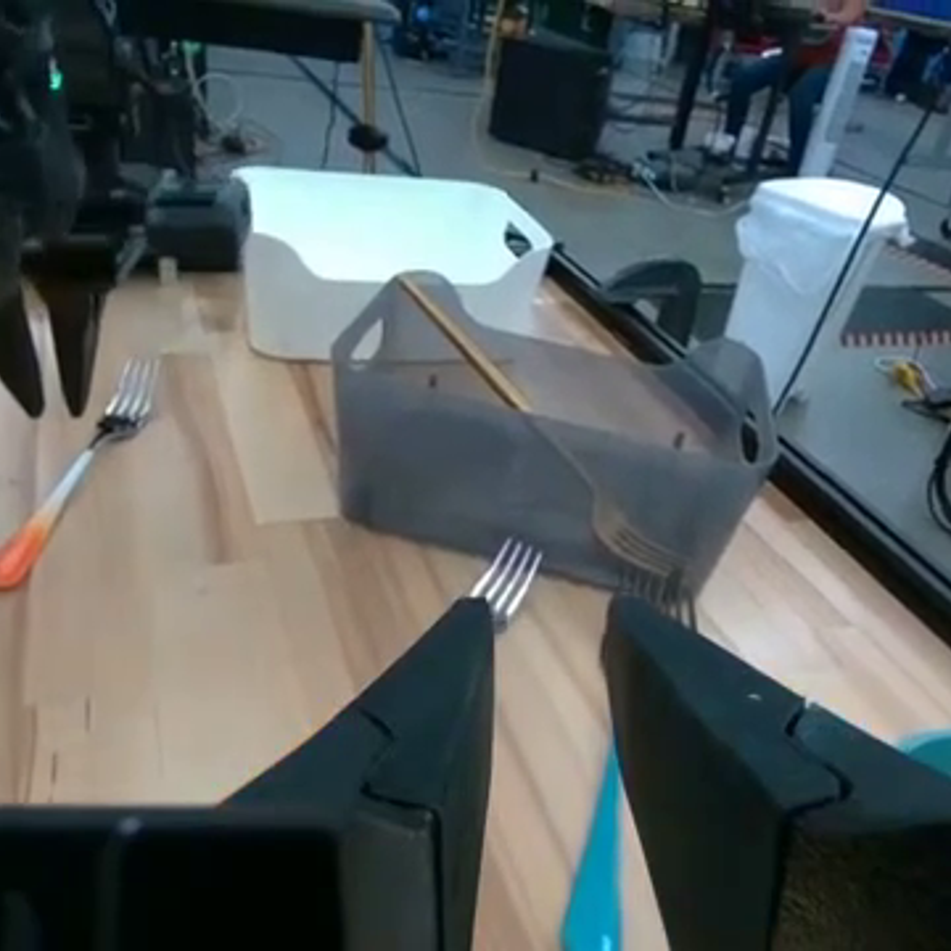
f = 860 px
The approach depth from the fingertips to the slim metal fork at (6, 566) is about 21.3 centimetres.
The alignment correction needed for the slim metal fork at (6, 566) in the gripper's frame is 20.2 centimetres to the left and 9.7 centimetres down.
